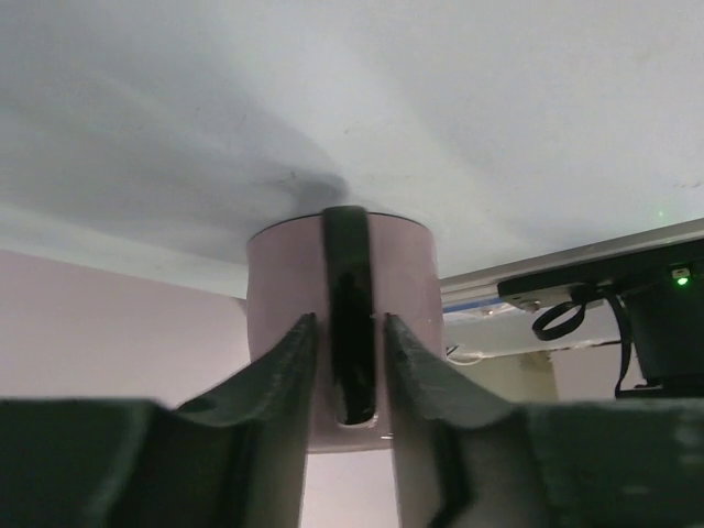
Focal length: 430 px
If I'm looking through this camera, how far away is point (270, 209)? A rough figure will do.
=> Estimated at 16cm.
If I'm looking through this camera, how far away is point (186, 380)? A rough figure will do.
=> Estimated at 31cm.
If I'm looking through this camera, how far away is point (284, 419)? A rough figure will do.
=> Estimated at 8cm.
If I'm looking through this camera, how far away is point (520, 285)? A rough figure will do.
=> Estimated at 28cm.
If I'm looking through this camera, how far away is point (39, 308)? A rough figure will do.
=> Estimated at 24cm.
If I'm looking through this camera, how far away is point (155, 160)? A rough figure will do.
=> Estimated at 13cm.
